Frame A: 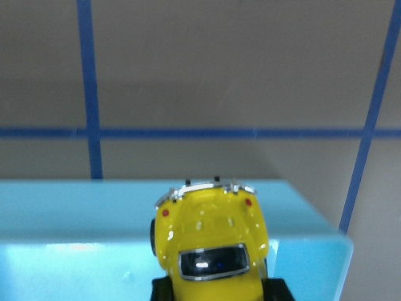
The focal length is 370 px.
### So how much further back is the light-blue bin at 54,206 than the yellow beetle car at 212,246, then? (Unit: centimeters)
13.5

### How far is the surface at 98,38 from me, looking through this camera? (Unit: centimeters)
28.0

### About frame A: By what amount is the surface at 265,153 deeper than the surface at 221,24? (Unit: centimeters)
4.7

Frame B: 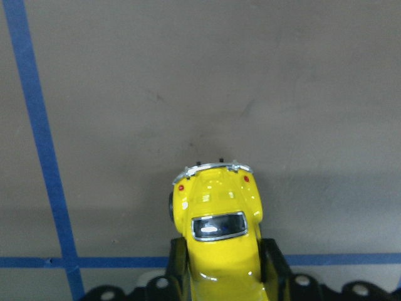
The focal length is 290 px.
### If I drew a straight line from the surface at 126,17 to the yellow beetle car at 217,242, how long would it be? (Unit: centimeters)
11.7

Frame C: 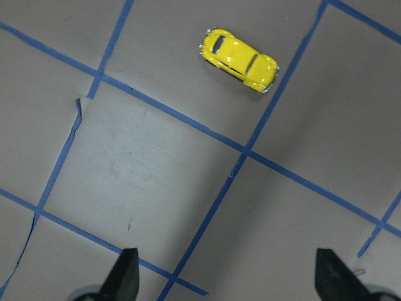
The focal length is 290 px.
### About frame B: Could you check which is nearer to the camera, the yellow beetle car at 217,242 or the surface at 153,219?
yellow beetle car at 217,242

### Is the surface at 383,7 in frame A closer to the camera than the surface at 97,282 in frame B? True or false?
False.

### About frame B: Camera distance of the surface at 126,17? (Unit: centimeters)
14.1

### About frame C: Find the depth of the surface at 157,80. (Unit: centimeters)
40.6

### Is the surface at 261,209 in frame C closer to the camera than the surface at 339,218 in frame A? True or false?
False.

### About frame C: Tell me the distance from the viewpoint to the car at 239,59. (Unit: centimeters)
37.7

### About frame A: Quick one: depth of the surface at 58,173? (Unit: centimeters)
31.8

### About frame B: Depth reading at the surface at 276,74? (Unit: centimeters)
15.3

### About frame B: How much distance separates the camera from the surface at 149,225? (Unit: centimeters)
19.0

